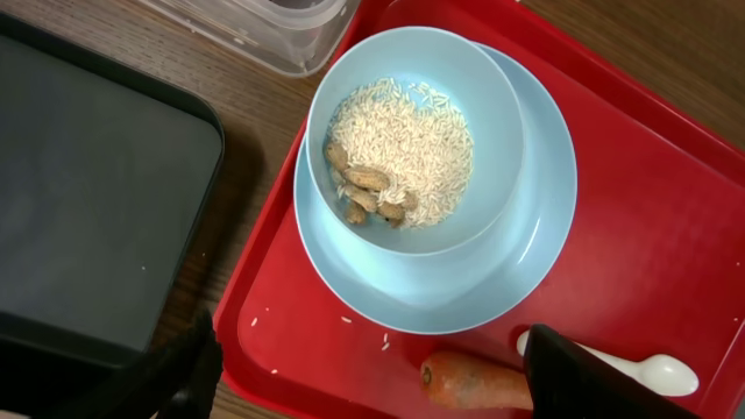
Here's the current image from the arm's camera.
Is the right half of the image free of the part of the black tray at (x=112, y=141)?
yes

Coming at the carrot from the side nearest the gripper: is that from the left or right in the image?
left

